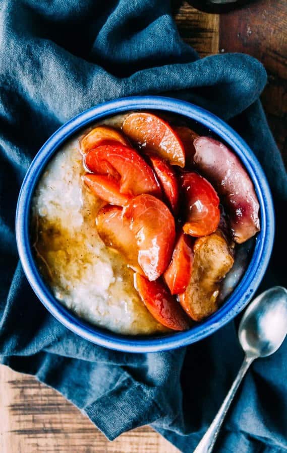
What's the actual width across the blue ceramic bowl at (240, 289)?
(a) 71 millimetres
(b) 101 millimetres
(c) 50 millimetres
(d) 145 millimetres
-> (d)
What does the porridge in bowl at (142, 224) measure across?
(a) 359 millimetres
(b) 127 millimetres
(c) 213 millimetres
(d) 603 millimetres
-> (b)
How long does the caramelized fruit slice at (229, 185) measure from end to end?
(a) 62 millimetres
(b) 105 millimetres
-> (a)
